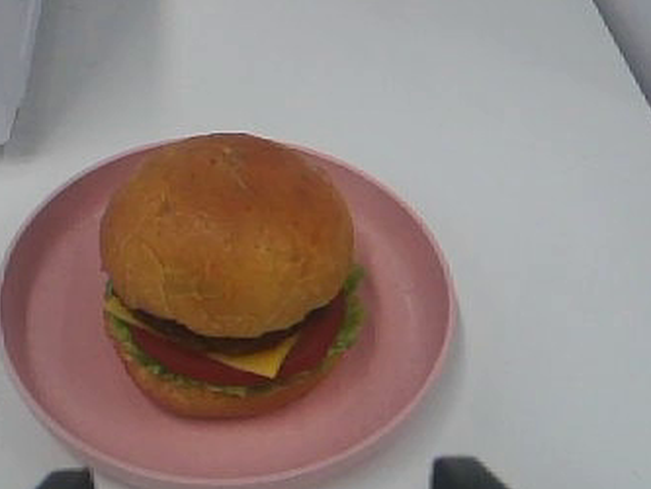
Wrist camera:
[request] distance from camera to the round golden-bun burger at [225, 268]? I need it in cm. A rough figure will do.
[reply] Somewhere near 36cm.
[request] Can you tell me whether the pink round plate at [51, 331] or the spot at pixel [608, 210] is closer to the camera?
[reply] Closer: the pink round plate at [51, 331]
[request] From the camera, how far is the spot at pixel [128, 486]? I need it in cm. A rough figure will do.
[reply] Approximately 39cm.
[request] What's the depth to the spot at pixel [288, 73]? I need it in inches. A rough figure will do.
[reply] Estimated at 24in.
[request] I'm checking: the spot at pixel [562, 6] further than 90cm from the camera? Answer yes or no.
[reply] No
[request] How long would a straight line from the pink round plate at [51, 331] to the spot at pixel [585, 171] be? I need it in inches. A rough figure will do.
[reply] That's roughly 12in.
